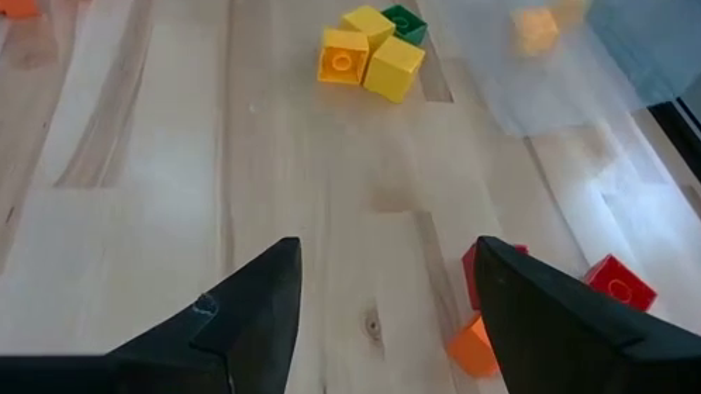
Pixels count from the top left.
Q: A pointer held at the red studded block seen at (613, 279) should indicate the yellow block seen at (346, 47). Which way in the image does it aim horizontally, left or right?
A: left
Q: Suppose a haze effect is added that grows stronger toward the bottom of the picture; which of the yellow cube seen at (396, 59) or the red studded block seen at (613, 279) looks hazier?
A: the red studded block
Q: If the camera image were flipped horizontally, on which side of the yellow block seen at (346, 47) would the red studded block seen at (613, 279) appear, left or right?
A: left
